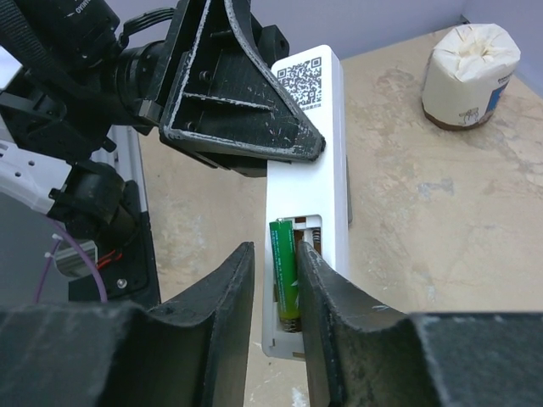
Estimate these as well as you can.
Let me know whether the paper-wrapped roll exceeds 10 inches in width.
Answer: No.
